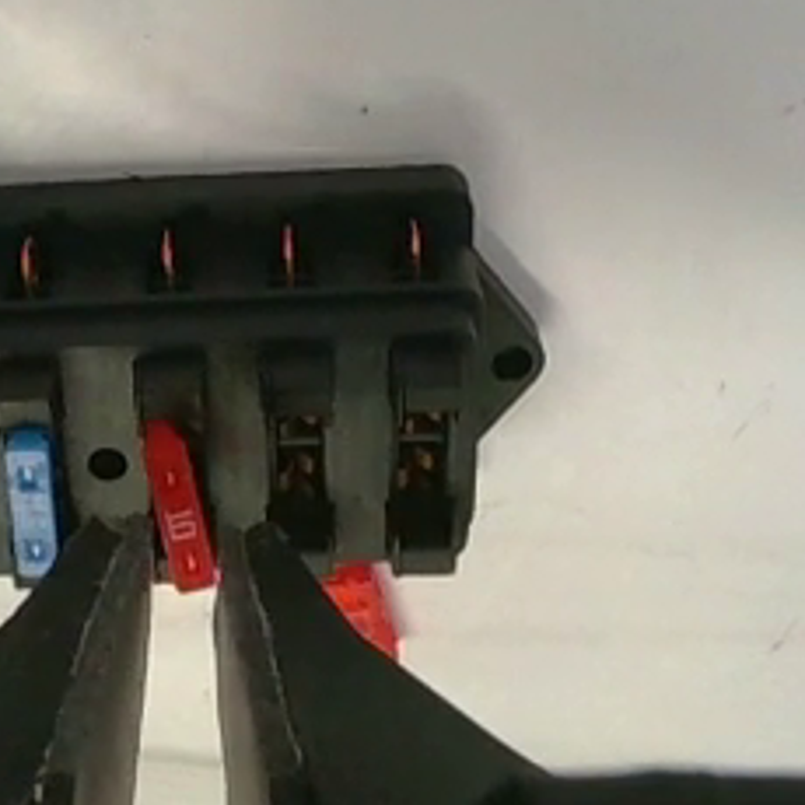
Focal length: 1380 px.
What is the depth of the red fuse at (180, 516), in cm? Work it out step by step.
Actual size: about 2.0 cm
Opposite edges: (157, 423), (198, 589)
Size in the image = sqrt((198 - 157)^2 + (589 - 423)^2) = 171 px
Depth = focal length * actual size / size in the image = 1380 * 2.0 / 171 = 16.1 cm
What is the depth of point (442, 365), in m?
0.159
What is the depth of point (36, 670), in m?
0.096
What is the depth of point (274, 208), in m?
0.168
